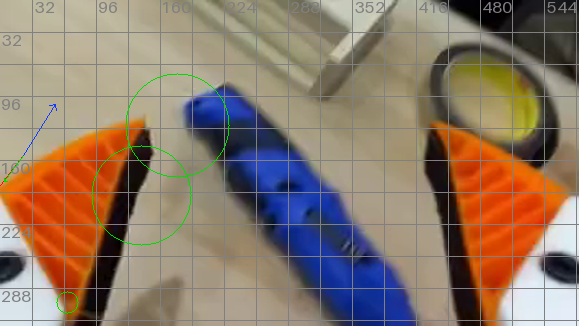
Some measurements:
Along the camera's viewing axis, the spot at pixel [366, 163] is 17.6 inches out.
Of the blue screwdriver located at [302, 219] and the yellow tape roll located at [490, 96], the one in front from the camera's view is the blue screwdriver.
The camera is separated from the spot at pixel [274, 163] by 15.2 inches.
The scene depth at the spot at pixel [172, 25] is 17.9 inches.
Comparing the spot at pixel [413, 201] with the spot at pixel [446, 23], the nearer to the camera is the spot at pixel [413, 201].
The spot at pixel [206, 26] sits 18.2 inches from the camera.
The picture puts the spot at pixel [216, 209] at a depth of 15.8 inches.
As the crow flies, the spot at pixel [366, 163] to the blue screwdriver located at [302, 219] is 3.8 inches.
